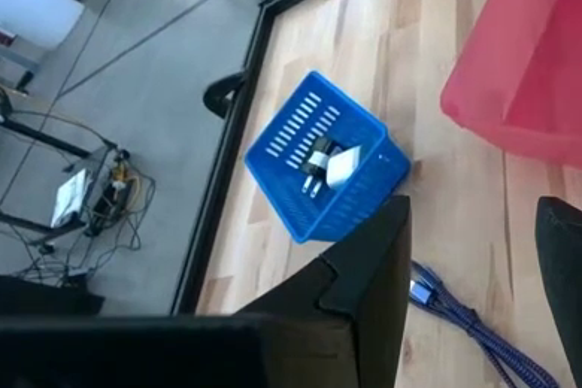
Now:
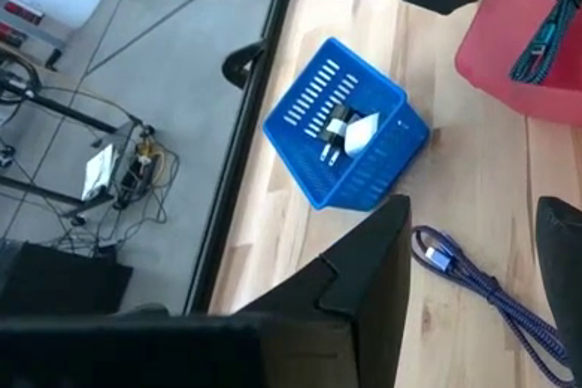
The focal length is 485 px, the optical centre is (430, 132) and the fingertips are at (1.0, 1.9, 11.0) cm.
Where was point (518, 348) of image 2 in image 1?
[498, 380]
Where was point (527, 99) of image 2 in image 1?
[505, 137]
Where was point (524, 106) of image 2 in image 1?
[503, 143]
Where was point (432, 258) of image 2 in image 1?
[413, 291]
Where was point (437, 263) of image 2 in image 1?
[418, 296]
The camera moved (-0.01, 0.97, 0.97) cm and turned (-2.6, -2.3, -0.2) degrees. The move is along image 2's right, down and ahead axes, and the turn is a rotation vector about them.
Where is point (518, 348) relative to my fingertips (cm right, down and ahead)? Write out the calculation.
Match in image 1: (498, 380)
Lens distortion: small
With the camera's turn undone = (498, 380) rotated by (2.6, 2.3, 0.2) degrees = (515, 355)
Parallax in y = 355 - 348 = 7 px, too small to triangulate
Depth: about 29.0 cm
Right of the camera = (x - centre x) * depth / focal length = (518 - 430) * 29.0 / 485 = 5.3 cm
Down from the camera = (y - centre y) * depth / focal length = (348 - 132) * 29.0 / 485 = 12.9 cm
From the fingertips = (right, down, depth) - fingertips = (5.3, 12.9, 29.0) - (1.0, 1.9, 11.0) = (4.3, 11.0, 18.0) cm
Would the fingertips close on that exact spot? no
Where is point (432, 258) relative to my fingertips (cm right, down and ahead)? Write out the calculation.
Match in image 1: (413, 291)
Lens distortion: small
With the camera's turn undone = (413, 291) rotated by (2.6, 2.3, 0.2) degrees = (432, 267)
Parallax in y = 267 - 258 = 9 px, too small to triangulate
Depth: about 34.3 cm
Right of the camera = (x - centre x) * depth / focal length = (432 - 430) * 34.3 / 485 = 0.1 cm
Down from the camera = (y - centre y) * depth / focal length = (258 - 132) * 34.3 / 485 = 8.9 cm
From the fingertips = (right, down, depth) - fingertips = (0.1, 8.9, 34.3) - (1.0, 1.9, 11.0) = (-0.9, 7.0, 23.3) cm
Would the fingertips close on that exact spot? no
